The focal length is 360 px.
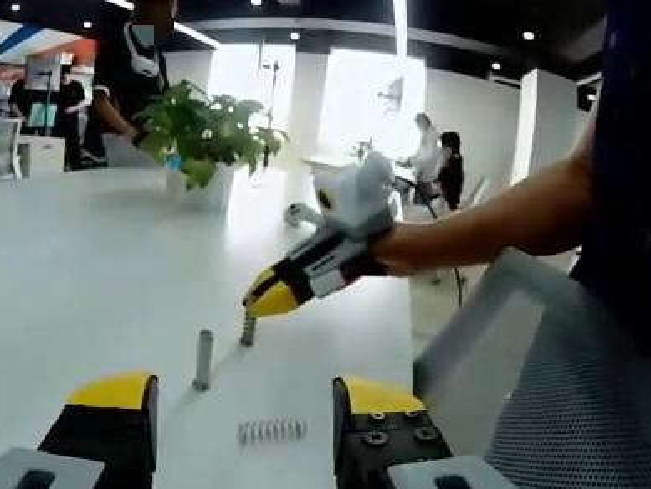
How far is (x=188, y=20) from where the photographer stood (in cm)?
442.3

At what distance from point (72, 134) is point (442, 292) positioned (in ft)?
13.723

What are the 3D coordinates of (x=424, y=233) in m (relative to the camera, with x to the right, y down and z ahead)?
(0.107, -0.010, 0.371)

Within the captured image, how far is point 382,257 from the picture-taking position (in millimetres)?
367

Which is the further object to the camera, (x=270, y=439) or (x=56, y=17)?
(x=56, y=17)

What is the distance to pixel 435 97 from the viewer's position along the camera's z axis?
5065 millimetres

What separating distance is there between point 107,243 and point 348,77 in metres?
5.231

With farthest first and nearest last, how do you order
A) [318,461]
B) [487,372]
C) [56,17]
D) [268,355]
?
[56,17] > [268,355] > [487,372] > [318,461]

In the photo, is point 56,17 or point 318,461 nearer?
point 318,461

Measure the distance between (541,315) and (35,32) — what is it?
6.251m

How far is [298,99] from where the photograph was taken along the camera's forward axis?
17.036 ft

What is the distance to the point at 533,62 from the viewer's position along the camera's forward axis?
404.1 cm

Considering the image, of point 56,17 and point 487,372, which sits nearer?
point 487,372

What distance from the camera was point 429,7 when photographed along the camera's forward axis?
381.4 cm

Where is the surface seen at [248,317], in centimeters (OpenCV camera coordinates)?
(-7.8, 7.7, 35.8)

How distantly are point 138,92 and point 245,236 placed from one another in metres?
0.960

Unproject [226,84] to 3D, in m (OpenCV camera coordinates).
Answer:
(-1.572, -2.654, 5.284)

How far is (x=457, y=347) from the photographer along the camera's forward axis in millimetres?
353

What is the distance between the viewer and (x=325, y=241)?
391 millimetres

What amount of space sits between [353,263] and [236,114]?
0.616 meters

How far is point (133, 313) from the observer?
1.188 ft

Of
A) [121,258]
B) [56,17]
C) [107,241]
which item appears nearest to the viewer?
[121,258]

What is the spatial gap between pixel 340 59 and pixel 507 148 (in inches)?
118.35
